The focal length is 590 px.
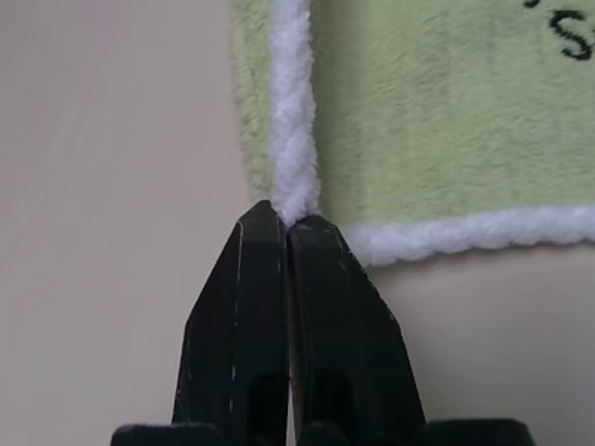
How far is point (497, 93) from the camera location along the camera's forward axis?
15.0cm

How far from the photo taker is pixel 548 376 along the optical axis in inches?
6.13

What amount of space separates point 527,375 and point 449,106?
0.07m

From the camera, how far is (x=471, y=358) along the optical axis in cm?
15.6

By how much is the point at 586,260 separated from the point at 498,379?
3.7cm

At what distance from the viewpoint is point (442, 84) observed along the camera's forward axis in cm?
15.0

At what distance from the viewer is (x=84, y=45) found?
161 mm

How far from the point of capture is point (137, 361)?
0.15m

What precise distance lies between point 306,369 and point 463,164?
0.08 m

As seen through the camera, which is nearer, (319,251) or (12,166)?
(319,251)

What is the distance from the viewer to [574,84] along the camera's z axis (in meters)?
0.16

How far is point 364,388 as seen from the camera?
81 mm

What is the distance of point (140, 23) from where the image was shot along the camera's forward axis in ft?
0.53

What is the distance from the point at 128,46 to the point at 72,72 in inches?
0.71

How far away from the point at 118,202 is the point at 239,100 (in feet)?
0.14

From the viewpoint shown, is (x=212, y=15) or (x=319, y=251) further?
(x=212, y=15)

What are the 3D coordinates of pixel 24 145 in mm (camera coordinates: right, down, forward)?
(-77, -22, 159)

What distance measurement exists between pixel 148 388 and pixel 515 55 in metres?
0.13

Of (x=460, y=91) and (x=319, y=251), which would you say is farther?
(x=460, y=91)

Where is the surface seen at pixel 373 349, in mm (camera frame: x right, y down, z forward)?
(11, 18, 87)

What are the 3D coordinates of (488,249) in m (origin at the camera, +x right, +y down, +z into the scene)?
(0.048, 0.006, 0.157)
